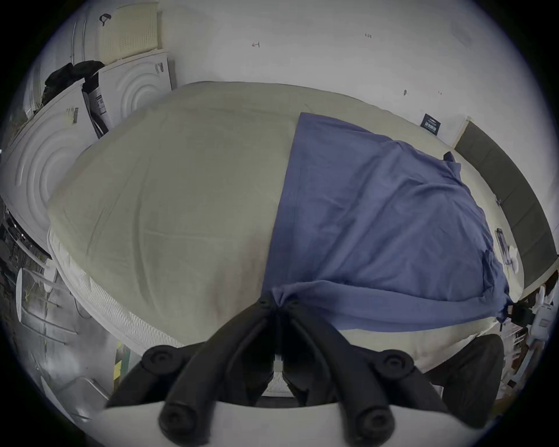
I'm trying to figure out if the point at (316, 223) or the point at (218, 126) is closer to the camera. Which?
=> The point at (316, 223).
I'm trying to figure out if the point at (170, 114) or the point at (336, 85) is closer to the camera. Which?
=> The point at (170, 114).
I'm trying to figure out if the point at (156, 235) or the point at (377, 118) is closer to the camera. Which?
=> The point at (156, 235).
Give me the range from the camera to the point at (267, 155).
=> ~23.8 centimetres.
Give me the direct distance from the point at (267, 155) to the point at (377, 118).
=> ~60.2 centimetres.
